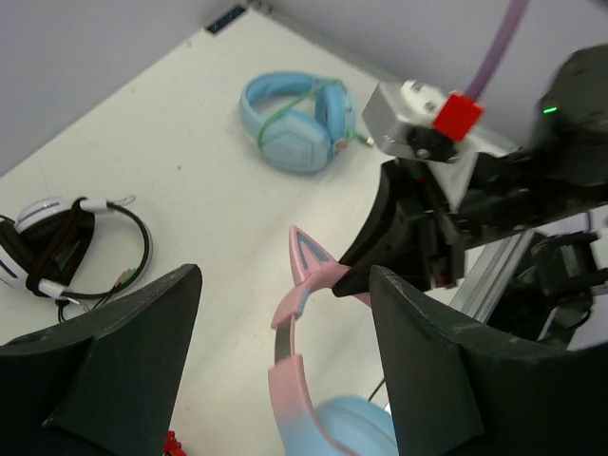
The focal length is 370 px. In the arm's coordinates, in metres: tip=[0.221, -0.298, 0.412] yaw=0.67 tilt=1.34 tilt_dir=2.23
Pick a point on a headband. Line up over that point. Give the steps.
Headband: pixel (285, 343)
Going straight down, the gripper lands at: (282, 327)
Gap right in the picture ≈ 0.003 m
Gap up in the picture ≈ -0.011 m
Picture right, in the arm's axes = (cos(yaw), sin(yaw)) = (cos(0.67), sin(0.67)) = (0.784, 0.621)
Picture up, in the arm's axes = (-sin(yaw), cos(yaw)) = (-0.621, 0.784)
Move = gap right · picture right + gap up · picture up = 0.003 · (0.784, 0.621) + (-0.011) · (-0.621, 0.784) = (0.009, -0.007) m
New position = tip + move = (0.221, -0.298) + (0.009, -0.007) = (0.230, -0.305) m
Length of the move = √(0.009² + (-0.007)²) = 0.011 m
Already lined up (within 0.02 m)? 0.011 < 0.02, so yes
